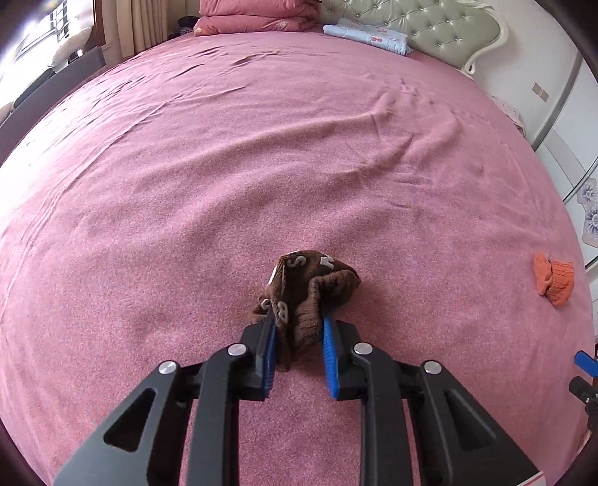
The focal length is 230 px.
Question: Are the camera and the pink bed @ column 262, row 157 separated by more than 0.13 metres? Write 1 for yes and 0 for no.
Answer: 1

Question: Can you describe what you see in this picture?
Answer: My blue-tipped gripper is holding a crumpled brown cloth item with pale markings over a bed with a pink cover, with a small orange knitted item off to the right and a tufted headboard at the far end.

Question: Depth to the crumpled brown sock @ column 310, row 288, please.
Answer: 0.110 metres.

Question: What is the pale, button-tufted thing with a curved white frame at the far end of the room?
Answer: It is the padded headboard of a bed.

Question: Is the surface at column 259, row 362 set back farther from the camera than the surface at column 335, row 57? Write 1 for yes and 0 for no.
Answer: 0

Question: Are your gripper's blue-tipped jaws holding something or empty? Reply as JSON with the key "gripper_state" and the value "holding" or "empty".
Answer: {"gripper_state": "holding"}

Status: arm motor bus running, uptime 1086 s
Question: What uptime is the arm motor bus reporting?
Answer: The arm motor bus reports an uptime of 1086 s.

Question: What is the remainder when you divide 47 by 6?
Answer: The remainder is 5.

